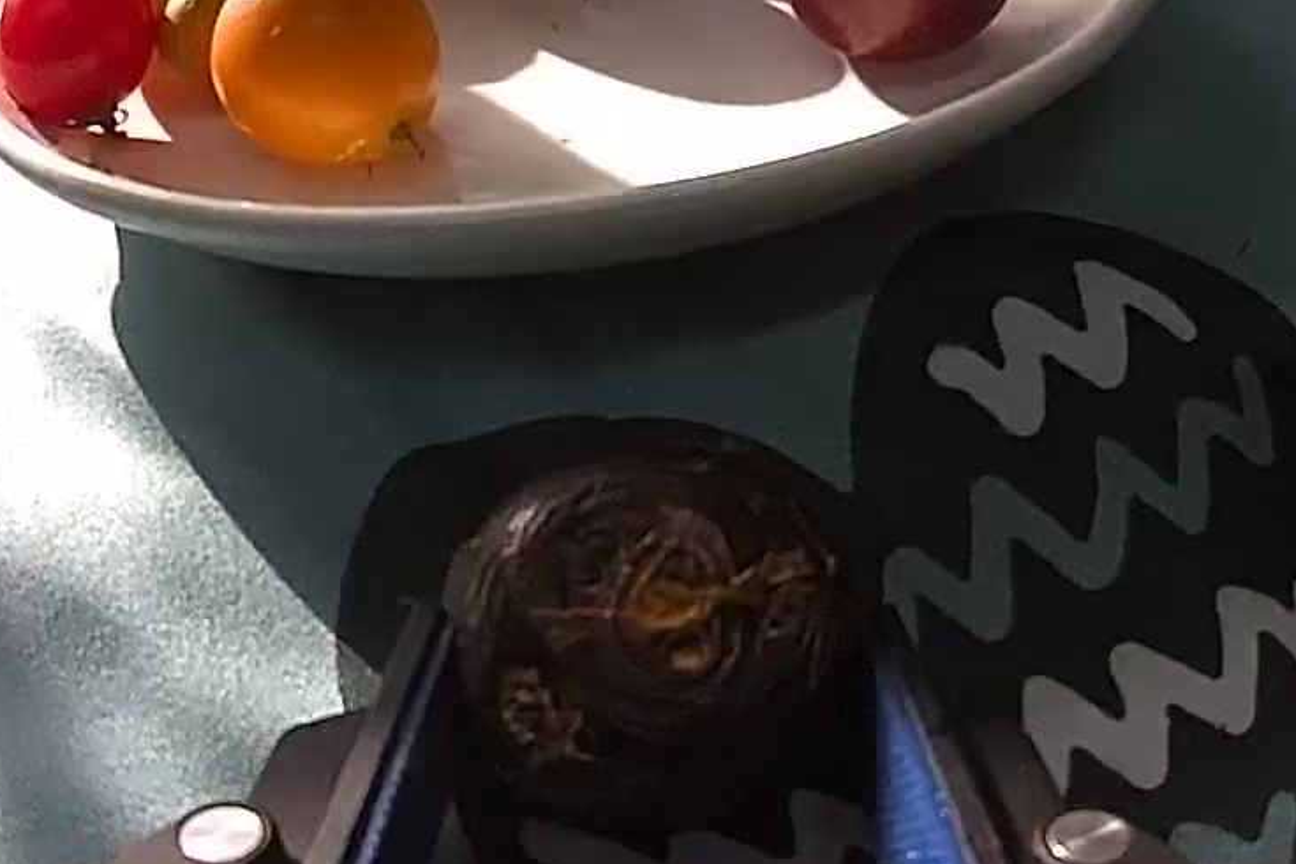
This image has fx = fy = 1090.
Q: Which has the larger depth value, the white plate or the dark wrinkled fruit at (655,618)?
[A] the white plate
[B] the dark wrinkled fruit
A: A
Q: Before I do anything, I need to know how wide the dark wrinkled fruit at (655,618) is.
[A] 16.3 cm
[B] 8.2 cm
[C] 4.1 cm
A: C
